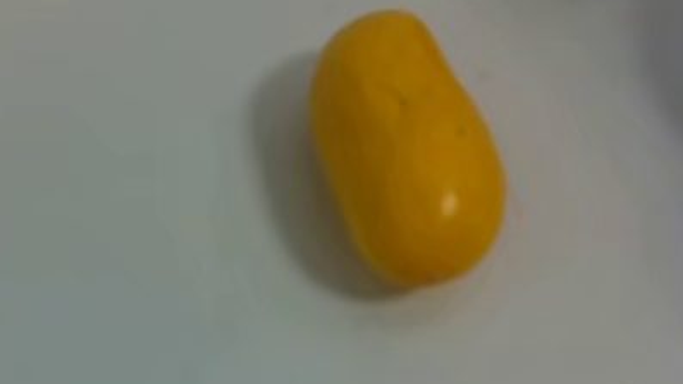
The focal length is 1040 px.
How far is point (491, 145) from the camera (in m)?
0.37
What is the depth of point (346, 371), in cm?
37.9
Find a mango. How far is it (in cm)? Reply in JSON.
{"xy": [406, 147], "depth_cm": 35.9}
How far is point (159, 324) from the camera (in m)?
0.39
